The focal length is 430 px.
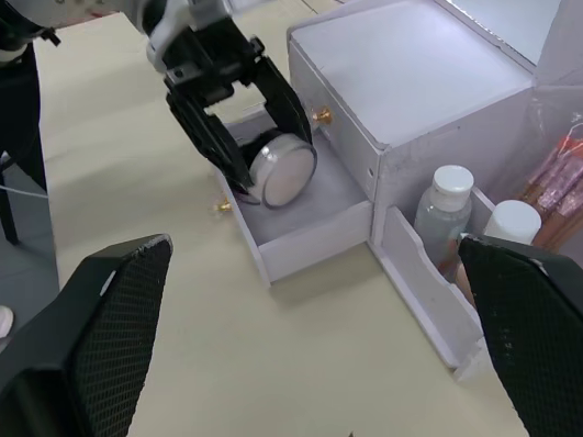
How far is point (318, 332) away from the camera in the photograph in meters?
0.32

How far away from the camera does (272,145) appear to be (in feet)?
1.01

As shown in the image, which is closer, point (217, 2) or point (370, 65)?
point (217, 2)

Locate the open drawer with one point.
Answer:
(305, 216)

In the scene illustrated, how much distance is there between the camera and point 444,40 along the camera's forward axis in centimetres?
32.6

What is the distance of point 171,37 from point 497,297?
0.25m

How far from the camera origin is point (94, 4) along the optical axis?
0.28m

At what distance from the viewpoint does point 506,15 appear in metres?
0.33

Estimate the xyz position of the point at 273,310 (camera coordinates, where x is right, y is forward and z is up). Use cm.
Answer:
(-1.4, 33.3, -7.0)

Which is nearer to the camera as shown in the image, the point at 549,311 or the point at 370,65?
the point at 549,311

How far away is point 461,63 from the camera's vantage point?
306 millimetres

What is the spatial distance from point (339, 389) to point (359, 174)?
149 millimetres

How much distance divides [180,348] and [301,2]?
524mm

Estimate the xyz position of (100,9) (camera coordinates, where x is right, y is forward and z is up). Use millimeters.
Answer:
(-129, 282, 141)

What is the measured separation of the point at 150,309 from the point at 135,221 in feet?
1.06

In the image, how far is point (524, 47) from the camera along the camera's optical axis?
301 millimetres

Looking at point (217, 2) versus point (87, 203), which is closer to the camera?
point (217, 2)

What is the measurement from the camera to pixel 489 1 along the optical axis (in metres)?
0.35
